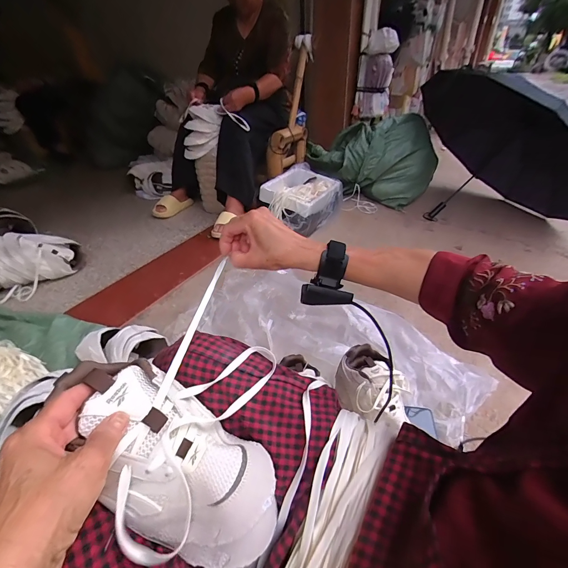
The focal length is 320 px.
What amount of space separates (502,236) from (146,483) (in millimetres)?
1877

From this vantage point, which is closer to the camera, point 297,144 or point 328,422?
point 328,422

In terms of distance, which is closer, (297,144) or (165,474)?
(165,474)

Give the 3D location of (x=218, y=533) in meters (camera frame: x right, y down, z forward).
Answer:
(-0.056, 0.211, 0.272)

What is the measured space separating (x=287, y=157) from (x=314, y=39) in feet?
1.865

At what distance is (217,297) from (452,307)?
0.785 meters

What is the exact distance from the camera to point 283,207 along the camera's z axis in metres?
1.320

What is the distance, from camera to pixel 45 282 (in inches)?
43.61

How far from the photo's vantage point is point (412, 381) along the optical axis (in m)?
0.845

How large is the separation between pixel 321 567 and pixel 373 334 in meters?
0.706

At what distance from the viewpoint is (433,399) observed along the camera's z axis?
2.652ft

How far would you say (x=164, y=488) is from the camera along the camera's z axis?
27.7 centimetres

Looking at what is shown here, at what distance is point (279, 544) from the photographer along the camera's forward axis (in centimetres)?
29.1

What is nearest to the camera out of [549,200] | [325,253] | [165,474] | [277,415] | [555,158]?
[165,474]

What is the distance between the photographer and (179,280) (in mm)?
1120

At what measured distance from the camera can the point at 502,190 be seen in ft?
5.854

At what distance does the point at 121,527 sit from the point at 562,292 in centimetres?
41.8

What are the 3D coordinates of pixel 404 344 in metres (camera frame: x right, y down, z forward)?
(0.332, 0.166, 0.886)

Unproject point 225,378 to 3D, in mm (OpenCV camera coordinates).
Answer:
(-65, 106, 361)

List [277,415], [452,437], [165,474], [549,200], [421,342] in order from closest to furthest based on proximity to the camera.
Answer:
[165,474]
[277,415]
[452,437]
[421,342]
[549,200]

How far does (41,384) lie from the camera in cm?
66.5

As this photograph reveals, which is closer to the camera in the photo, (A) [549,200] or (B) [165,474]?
(B) [165,474]

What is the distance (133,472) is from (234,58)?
1588mm
